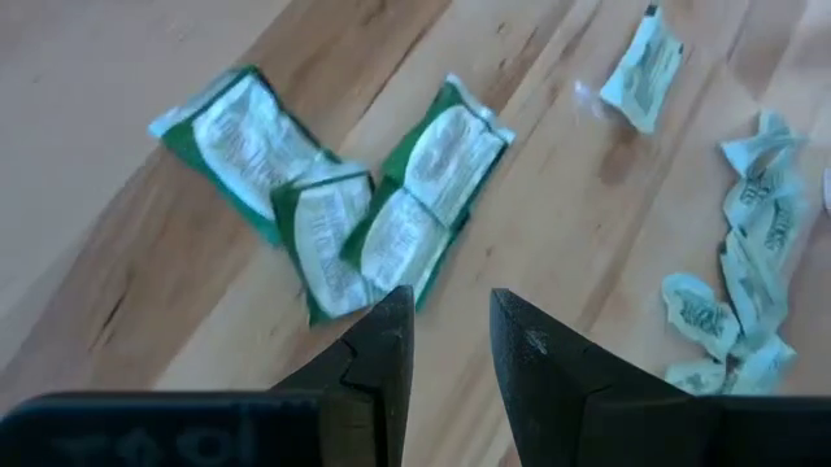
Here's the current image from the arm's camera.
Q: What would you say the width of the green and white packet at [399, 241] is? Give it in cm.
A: 3.4
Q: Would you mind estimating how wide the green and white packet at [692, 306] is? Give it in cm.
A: 2.6
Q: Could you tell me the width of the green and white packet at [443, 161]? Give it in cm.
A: 3.6
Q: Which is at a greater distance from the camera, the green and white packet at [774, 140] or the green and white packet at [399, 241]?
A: green and white packet at [774, 140]
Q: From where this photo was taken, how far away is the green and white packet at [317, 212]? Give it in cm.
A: 14.4
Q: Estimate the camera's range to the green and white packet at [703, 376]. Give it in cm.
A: 22.2
